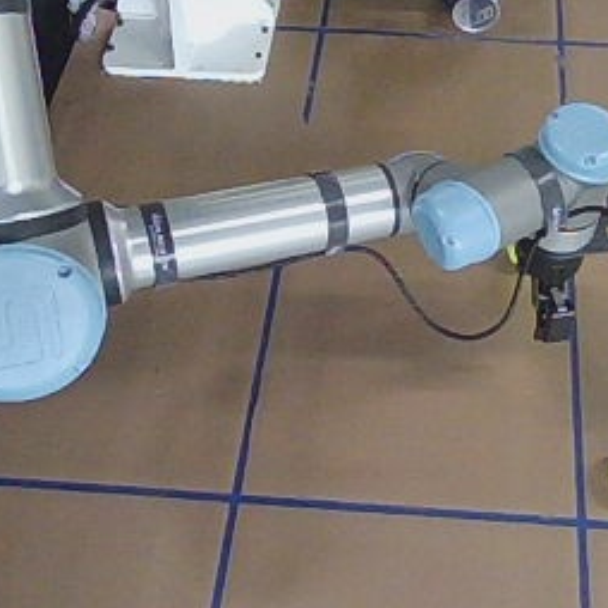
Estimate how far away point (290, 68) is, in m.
1.424
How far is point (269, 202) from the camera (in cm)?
81.9
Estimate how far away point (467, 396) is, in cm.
109.7
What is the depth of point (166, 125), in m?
1.355
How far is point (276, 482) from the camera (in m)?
1.031
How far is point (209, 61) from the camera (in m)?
1.410
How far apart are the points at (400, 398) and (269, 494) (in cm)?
19.5
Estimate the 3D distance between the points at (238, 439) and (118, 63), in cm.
68.4
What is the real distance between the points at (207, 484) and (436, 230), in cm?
47.0
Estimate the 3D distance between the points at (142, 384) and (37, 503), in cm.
18.0
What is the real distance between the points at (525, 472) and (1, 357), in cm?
63.4
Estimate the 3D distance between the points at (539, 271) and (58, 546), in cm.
61.5
